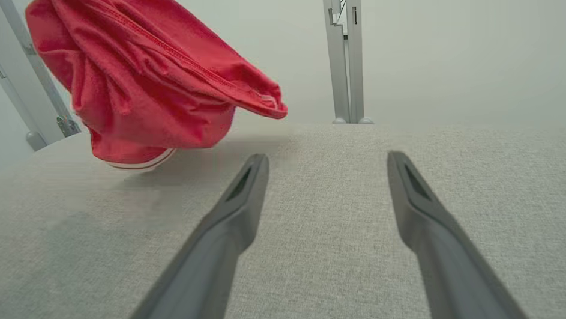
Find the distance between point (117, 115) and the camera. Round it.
Approximately 24 centimeters
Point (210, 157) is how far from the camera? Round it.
Approximately 40 centimeters
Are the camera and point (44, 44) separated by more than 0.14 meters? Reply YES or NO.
YES
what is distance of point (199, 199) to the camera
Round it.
Approximately 33 centimeters
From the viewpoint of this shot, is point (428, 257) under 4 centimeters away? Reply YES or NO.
NO
